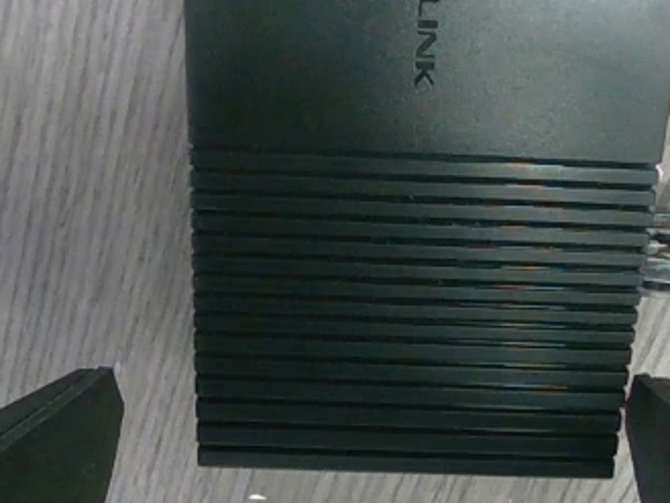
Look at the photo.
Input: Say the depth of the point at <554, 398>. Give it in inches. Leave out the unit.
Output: 5.1
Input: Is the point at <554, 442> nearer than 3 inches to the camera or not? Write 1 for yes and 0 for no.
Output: 0
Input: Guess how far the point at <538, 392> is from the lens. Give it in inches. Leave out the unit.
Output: 5.1
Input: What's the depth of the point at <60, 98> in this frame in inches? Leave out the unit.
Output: 5.7
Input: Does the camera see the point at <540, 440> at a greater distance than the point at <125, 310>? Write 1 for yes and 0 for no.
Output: 0
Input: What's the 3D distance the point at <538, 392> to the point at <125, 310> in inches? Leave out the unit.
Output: 2.9
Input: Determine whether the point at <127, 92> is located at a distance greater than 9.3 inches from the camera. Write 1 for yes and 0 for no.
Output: 0
